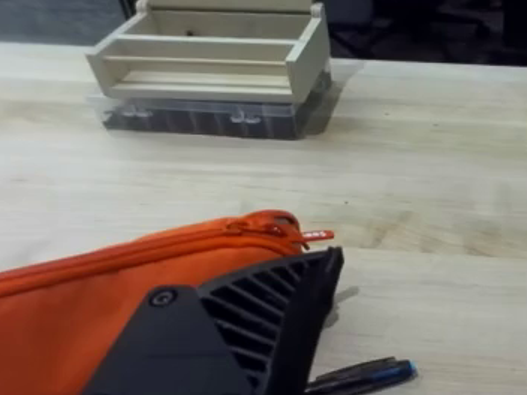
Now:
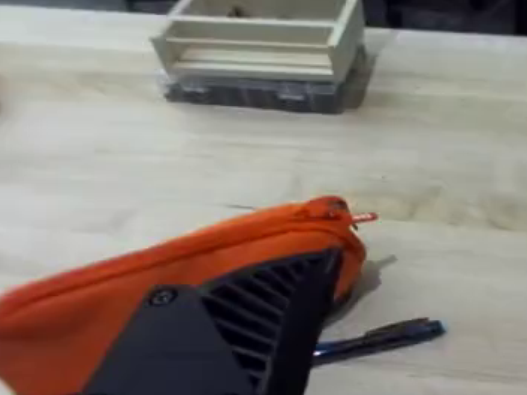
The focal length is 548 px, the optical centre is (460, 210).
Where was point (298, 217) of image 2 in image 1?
[234, 231]
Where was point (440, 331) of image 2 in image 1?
[410, 373]
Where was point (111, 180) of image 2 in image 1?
[27, 210]
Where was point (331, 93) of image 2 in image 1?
[290, 115]
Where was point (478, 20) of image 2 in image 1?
hidden
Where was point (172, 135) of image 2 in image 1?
[107, 163]
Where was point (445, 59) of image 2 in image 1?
[417, 86]
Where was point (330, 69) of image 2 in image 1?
[289, 89]
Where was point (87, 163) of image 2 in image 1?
[1, 193]
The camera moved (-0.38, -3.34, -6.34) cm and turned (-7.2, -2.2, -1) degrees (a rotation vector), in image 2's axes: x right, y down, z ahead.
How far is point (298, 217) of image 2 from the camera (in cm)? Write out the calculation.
Same point in image 1: (234, 231)
Lens distortion: small
Without the rotation = (234, 231) rotated by (7.2, 2.2, 1) degrees = (258, 158)
Disparity in y = 158 - 217 = -59 px
Pixels from centre = 158 - 210 = -52 px
Depth = (focal length * move down - pixels from centre * move ahead) / disparity = (548 * (-3.34) - (-52) * (-6.34)) / (-59) = (-1830.32 - 329.68) / (-59) = -2160 / (-59) = 36.6 cm
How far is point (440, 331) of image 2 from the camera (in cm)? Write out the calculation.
Same point in image 1: (410, 373)
Lens distortion: small
Without the rotation = (410, 373) rotated by (7.2, 2.2, 1) degrees = (430, 299)
Disparity in y = 299 - 331 = -32 px
Pixels from centre = 299 - 210 = 89 px
Depth = (focal length * move down - pixels from centre * move ahead) / disparity = (548 * (-3.34) - 89 * (-6.34)) / (-32) = (-1830.32 - (-564.26)) / (-32) = -1266.06 / (-32) = 39.6 cm
